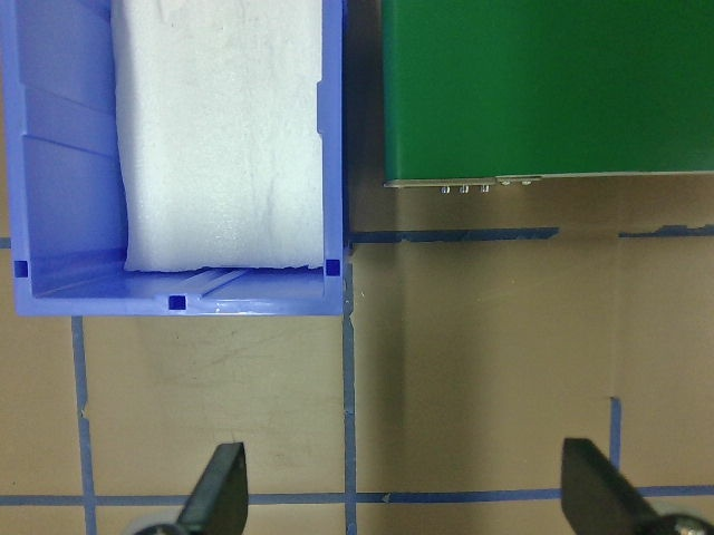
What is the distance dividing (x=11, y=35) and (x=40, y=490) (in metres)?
0.40

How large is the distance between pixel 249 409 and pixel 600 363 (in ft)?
1.04

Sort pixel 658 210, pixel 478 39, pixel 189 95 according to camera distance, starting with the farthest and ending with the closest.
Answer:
pixel 658 210 > pixel 189 95 > pixel 478 39

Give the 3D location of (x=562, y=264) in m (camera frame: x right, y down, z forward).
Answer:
(0.174, -0.002, 0.448)

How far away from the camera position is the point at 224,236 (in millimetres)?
416

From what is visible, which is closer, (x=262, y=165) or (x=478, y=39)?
(x=478, y=39)

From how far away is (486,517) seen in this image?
0.47 metres

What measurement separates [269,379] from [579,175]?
1.003ft

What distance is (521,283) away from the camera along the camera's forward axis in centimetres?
45.0

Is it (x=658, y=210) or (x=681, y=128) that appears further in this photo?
(x=658, y=210)

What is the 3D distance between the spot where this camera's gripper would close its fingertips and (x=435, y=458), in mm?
333

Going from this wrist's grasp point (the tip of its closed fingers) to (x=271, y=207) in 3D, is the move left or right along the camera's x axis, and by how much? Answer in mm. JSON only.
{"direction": "left", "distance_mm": 84}

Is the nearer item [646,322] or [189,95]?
[189,95]

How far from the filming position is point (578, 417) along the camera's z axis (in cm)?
46.3

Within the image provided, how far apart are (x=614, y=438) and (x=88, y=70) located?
0.53 m

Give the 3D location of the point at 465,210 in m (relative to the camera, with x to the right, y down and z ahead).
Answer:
(0.089, -0.049, 0.444)

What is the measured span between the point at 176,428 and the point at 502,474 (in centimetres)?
29.9

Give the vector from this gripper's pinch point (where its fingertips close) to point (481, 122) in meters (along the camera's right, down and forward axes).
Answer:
(0.073, -0.162, 0.208)

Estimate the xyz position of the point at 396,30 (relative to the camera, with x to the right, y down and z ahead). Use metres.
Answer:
(0.024, -0.166, 0.363)

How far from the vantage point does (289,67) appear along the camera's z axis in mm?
403

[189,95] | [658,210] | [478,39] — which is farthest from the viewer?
[658,210]

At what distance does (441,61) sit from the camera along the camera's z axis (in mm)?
364

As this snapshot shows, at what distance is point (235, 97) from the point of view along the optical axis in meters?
0.41

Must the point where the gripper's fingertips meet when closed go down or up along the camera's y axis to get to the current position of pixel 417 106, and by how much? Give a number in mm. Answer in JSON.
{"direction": "up", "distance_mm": 173}

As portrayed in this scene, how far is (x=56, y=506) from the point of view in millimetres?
475

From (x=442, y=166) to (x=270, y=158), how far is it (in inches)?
5.40

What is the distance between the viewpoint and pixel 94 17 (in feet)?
1.26
